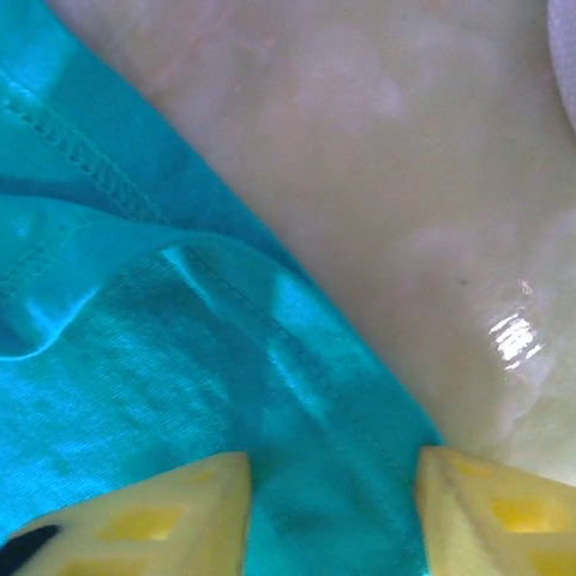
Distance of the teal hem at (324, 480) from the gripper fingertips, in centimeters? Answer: 0.3 centimeters
